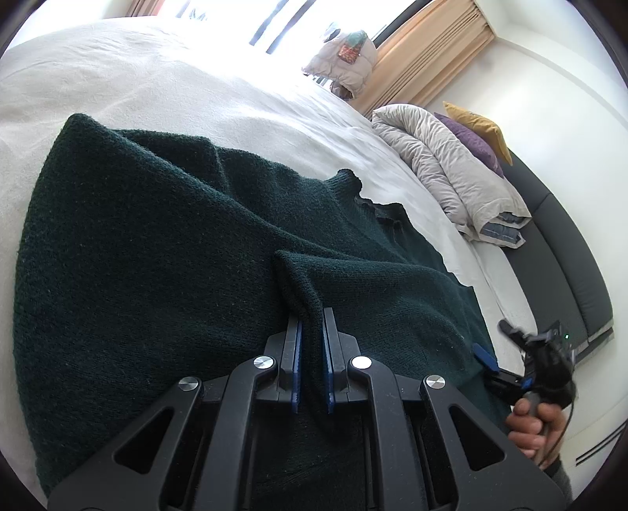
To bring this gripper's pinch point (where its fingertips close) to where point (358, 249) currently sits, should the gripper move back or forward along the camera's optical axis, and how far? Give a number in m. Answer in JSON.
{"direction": "forward", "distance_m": 0.053}

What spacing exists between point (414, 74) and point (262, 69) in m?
1.952

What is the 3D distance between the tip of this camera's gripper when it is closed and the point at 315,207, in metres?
0.081

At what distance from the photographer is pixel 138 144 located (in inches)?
3.73

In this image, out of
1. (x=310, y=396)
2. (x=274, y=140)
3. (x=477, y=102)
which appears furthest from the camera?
(x=477, y=102)

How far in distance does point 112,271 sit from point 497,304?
1037 mm

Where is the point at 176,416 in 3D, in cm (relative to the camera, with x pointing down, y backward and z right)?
(4.6, -5.0, -3.7)

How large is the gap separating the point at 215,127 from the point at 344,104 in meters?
1.153

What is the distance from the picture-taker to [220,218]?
10.8cm

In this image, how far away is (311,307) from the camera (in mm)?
111

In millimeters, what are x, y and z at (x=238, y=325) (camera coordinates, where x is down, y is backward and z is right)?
(30, -97, -29)

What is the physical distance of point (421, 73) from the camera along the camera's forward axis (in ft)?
5.205

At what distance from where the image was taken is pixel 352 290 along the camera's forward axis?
0.142 m

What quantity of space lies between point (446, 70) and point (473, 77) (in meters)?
0.297

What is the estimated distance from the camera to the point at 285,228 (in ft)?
0.486

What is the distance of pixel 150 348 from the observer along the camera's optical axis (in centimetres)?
7.2

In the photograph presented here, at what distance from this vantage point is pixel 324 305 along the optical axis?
0.129 metres

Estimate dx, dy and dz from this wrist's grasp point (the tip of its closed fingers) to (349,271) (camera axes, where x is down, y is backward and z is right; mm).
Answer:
(-24, -11, 25)

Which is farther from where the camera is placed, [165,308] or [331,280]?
[331,280]

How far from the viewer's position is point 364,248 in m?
0.188

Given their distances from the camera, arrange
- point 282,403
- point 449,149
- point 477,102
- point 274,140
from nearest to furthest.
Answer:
1. point 282,403
2. point 274,140
3. point 449,149
4. point 477,102

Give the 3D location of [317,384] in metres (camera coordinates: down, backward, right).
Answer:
(0.057, -0.094, 0.005)

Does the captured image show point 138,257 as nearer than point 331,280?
Yes

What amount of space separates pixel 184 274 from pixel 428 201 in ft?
2.474

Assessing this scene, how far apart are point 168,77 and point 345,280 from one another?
0.257m

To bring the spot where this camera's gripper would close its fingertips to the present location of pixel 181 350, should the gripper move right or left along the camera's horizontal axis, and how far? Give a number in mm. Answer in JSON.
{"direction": "left", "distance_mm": 48}
